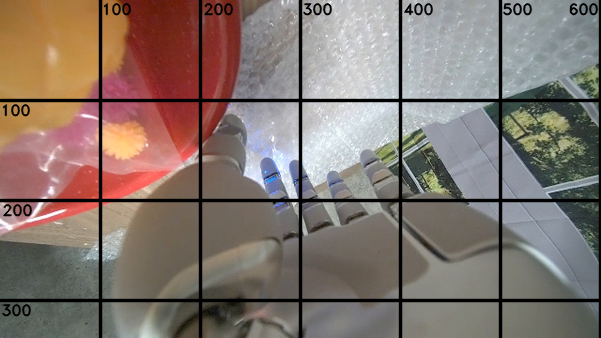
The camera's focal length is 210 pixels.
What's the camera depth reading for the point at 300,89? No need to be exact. 19 centimeters
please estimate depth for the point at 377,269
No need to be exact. 6 centimeters
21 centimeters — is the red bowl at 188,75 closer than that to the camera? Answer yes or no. yes
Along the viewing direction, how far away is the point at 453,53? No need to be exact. 18 centimeters
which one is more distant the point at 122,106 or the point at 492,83 the point at 492,83
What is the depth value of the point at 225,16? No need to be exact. 7 centimeters
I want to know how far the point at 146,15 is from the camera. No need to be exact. 9 centimeters
